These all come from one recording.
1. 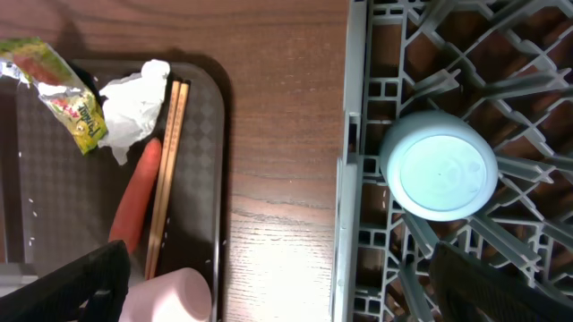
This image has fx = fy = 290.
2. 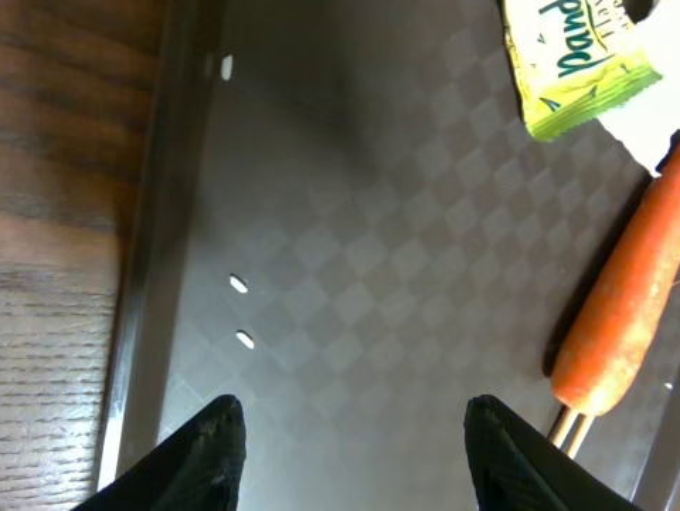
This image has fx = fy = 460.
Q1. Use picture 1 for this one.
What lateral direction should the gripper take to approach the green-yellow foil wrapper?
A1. left

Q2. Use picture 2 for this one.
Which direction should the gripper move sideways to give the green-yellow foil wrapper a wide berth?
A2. left

